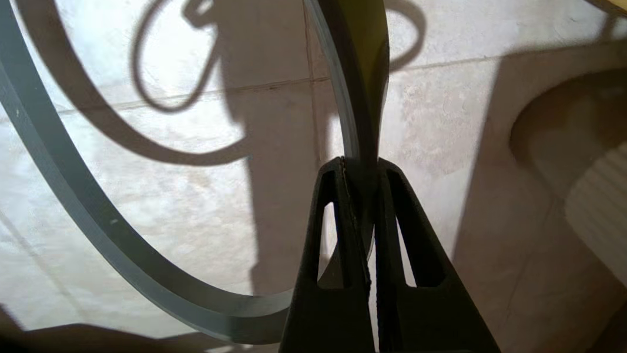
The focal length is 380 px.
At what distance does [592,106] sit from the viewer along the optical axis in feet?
1.085

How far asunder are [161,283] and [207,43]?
187 millimetres

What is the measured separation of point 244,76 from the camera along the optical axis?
32.2 centimetres

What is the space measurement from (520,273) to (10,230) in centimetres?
67.3

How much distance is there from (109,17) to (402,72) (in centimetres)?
23.7

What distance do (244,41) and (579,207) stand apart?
1.057ft

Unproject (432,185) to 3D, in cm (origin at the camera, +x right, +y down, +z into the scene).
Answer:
(13.9, 1.0, 43.6)

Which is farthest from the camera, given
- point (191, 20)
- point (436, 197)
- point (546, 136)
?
point (436, 197)

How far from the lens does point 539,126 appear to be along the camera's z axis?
36.7cm

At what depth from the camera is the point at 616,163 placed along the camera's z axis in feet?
0.953

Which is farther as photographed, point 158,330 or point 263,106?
point 158,330

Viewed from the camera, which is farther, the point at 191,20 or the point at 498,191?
the point at 498,191

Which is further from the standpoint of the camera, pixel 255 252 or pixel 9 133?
pixel 255 252

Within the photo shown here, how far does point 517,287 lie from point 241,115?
0.544 metres

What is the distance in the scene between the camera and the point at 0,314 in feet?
1.472

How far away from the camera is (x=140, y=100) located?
0.322 m

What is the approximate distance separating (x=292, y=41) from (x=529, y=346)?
2.645 feet

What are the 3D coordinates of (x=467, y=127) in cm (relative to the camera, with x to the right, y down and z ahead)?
(16.3, -5.1, 39.3)

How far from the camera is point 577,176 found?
0.319 metres

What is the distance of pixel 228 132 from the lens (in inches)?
13.86

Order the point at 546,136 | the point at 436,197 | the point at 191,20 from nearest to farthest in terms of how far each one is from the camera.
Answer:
the point at 191,20 < the point at 546,136 < the point at 436,197

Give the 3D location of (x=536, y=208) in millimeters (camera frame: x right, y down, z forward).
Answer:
(302, 43, 495)

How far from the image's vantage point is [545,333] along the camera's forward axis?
73.4cm
